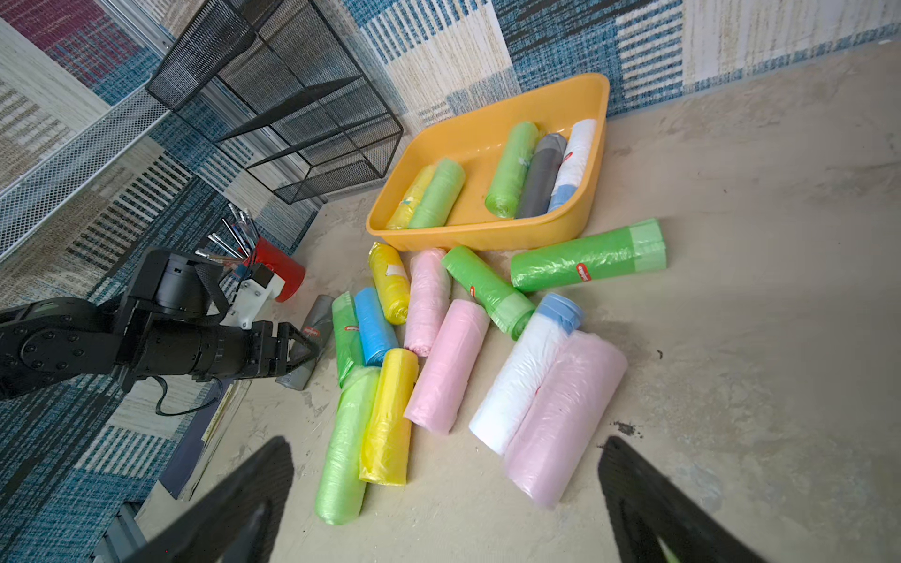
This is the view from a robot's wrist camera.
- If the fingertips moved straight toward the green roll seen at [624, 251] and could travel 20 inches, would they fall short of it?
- No.
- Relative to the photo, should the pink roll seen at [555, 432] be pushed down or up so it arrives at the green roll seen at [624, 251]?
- Up.
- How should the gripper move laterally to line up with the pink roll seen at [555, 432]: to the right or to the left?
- Right.
